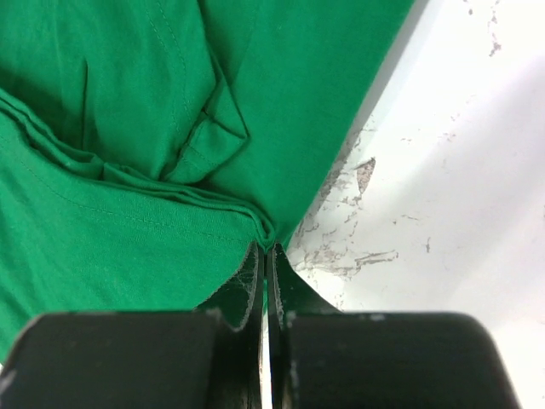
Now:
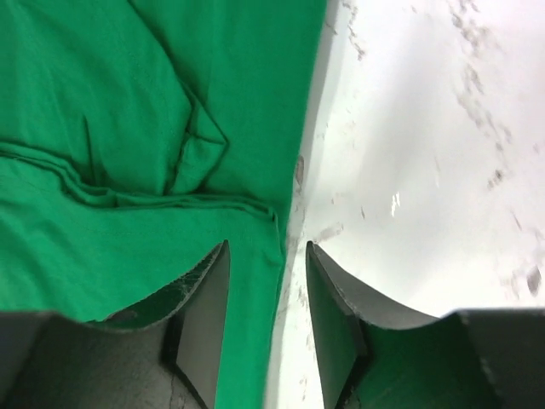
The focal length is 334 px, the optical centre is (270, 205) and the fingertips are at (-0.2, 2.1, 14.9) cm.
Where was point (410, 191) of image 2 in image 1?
[499, 234]
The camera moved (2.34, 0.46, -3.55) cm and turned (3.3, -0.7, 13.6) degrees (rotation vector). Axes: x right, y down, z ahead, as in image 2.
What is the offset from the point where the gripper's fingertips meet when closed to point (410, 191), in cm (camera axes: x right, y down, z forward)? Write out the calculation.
Match in image 1: (499, 234)
Lens distortion: small
With the camera's turn undone = (499, 234) rotated by (-3.3, 0.7, -13.6) degrees = (508, 198)
Shift in x = 508 - 410 = 98 px
Pixels from centre = 508 - 270 = 238 px
Depth = (focal length * move right - pixels from centre * move ahead) / shift = (334 * 2.34 - 238 * (-3.55)) / 98 = (781.56 - (-844.9)) / 98 = 1626.46 / 98 = 16.6 cm
Right of the camera = (x - centre x) * depth / focal length = (410 - 270) * 16.6 / 334 = 7.0 cm
Down from the camera = (y - centre y) * depth / focal length = (191 - 205) * 16.6 / 334 = -0.7 cm
Offset = (right, down, depth) - fingertips = (7.0, -0.7, 16.6) - (-0.2, 2.1, 14.9) = (7.2, -2.8, 1.7) cm
Would the fingertips close on that exact spot? no
